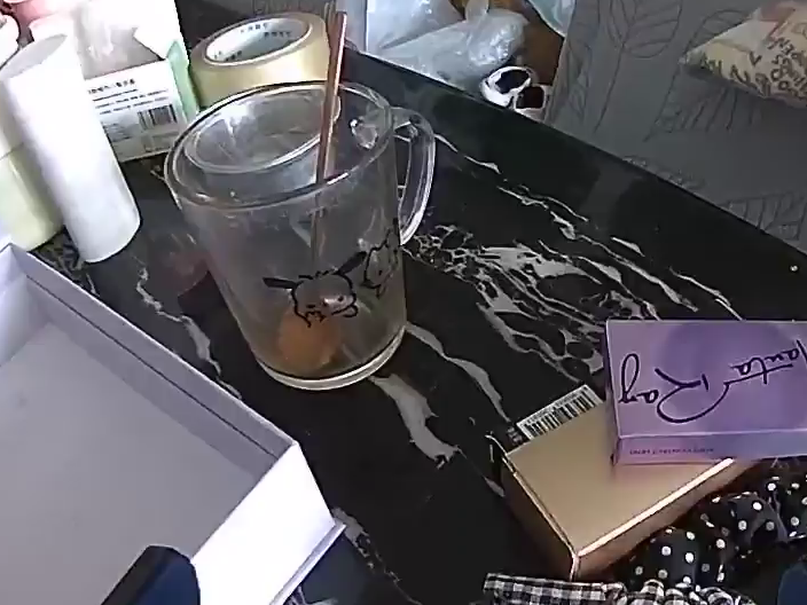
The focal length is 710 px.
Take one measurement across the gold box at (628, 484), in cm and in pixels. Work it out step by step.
True size ≈ 4.8 cm
Edge pixels: (577, 414), (660, 528)
Size in the image = √((660 − 577)² + (528 − 414)²) = 141 px
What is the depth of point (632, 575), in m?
0.223
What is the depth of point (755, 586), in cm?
23.1
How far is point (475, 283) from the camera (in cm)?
34.1
